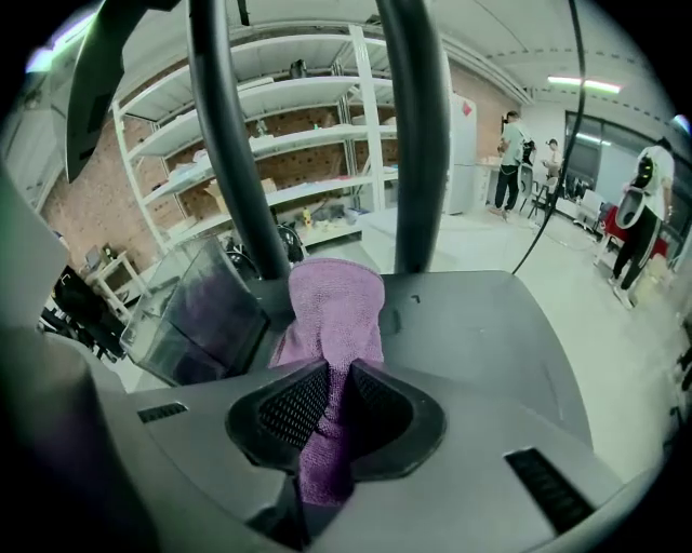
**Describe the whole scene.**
A gripper holds a purple cloth over a dark grey surface, with two thick dark poles rising behind it and a clear container to the left. Beyond are white shelves against a brick wall. On the right, several people are in a bright room with a pale floor and ceiling lights.

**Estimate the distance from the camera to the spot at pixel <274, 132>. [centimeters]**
129.9

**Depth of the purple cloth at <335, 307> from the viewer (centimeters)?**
11.0

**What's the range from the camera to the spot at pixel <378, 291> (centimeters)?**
12.7

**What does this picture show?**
A wide-angle view of a black-jawed gripper pinching a purple cloth in a workshop-like room with shelves and people in the background.

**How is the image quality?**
Fisheye-distorted, slightly soft, with dark corners.

